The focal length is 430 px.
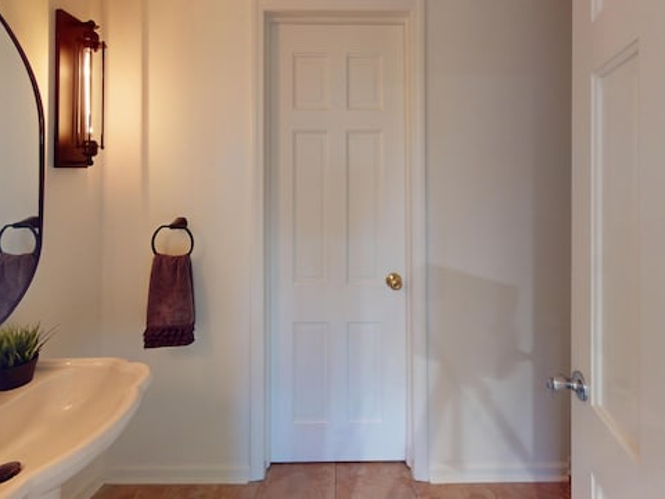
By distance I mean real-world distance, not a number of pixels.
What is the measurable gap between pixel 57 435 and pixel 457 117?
200 cm

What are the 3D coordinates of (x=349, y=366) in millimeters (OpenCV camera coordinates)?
(89, 599, 2179)

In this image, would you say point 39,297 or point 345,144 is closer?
point 39,297

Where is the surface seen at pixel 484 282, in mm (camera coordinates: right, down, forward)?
(738, 158, 2063)

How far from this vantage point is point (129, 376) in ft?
4.46

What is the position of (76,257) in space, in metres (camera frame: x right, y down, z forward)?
(-1.14, 0.03, 1.92)

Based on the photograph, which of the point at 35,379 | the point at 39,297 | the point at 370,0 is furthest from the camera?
the point at 370,0

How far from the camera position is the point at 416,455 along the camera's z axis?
2048 mm

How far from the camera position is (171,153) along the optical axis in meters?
2.08

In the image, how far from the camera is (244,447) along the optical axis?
81.9 inches

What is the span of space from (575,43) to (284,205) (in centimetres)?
145

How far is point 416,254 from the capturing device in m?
2.05

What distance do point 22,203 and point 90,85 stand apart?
0.66 meters

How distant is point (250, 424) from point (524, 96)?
6.79ft

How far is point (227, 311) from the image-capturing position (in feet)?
6.86

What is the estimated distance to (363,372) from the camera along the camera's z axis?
218cm

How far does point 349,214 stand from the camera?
7.10 feet

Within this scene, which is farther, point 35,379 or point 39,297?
point 39,297

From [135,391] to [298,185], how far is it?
125 cm

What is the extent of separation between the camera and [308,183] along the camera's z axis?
2.17m

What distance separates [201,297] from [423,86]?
1.47 m

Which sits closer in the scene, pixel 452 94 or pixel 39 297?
pixel 39 297

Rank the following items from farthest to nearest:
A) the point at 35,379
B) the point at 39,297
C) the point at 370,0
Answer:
the point at 370,0 → the point at 39,297 → the point at 35,379
